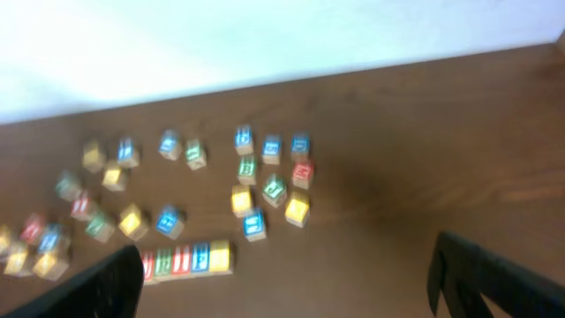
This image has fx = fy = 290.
1. Which is the far one, the spot at column 559, row 95 or the spot at column 288, row 211?
spot at column 559, row 95
2. Is the spot at column 384, row 86 nearer the camera than the spot at column 219, row 237, or is it the reverse?
spot at column 219, row 237
3. For this image, determine the depth of the spot at column 174, row 193. Give it in mm. Number only.
549
